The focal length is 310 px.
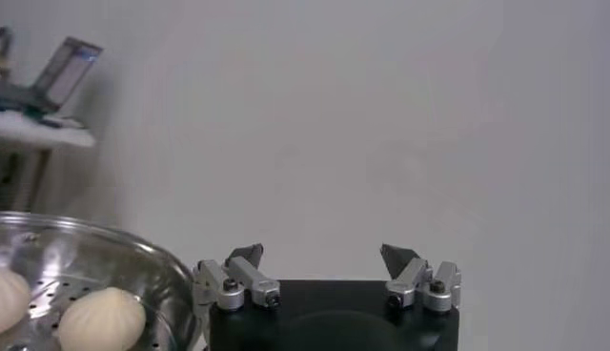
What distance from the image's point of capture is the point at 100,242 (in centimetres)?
40.6

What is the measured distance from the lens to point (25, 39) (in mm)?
1404

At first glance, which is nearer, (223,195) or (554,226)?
(554,226)

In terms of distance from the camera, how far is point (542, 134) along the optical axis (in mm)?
353

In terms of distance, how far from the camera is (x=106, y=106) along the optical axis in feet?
3.506

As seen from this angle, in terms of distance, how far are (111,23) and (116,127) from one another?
16.23 inches

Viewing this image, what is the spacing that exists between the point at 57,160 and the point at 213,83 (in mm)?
967

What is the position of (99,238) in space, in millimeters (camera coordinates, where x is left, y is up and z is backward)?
(273, -81, -405)

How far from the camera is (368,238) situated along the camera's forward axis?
1.492 feet

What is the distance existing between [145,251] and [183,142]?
16.69 inches

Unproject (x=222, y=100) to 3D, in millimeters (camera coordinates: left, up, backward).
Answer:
(195, 172, -706)

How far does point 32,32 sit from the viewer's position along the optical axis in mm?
1374

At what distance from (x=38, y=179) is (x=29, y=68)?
0.505 m

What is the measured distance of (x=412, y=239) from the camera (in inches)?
16.46

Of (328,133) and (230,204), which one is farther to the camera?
(230,204)

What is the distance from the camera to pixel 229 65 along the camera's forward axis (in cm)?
71.1

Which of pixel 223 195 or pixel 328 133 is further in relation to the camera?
pixel 223 195
